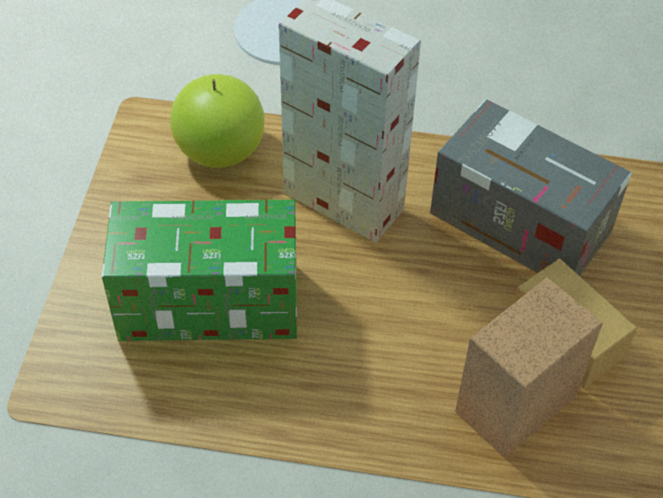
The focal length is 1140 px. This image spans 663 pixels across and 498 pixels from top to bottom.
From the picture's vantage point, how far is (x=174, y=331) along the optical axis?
79.5 centimetres

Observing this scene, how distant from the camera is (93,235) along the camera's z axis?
0.861m

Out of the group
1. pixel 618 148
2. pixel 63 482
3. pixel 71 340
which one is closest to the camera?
pixel 63 482

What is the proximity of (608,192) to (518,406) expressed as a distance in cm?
18.8

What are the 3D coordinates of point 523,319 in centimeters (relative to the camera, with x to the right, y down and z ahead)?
(12.0, 4.4, 70.7)

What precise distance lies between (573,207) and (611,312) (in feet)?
0.251

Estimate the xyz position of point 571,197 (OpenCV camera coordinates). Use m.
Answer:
(0.168, -0.036, 0.795)

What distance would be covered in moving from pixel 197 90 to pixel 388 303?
0.217 metres

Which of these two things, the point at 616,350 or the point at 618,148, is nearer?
the point at 616,350

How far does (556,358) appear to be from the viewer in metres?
0.690

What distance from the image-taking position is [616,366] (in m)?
0.796

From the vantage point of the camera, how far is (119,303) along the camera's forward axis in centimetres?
76.6

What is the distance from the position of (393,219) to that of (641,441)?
0.802 feet

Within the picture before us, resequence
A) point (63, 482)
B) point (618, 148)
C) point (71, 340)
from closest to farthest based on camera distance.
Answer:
point (63, 482)
point (71, 340)
point (618, 148)

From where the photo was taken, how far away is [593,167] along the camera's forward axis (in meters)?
0.813

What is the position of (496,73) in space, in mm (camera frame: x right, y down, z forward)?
(142, -150, 973)

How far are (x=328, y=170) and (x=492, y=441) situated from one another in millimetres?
228

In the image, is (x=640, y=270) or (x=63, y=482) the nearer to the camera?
(x=63, y=482)

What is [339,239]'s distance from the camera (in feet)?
2.825

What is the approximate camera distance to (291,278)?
0.747m

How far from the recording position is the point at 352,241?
860 millimetres

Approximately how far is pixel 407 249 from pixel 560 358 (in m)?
0.196

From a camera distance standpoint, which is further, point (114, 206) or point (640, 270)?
point (640, 270)
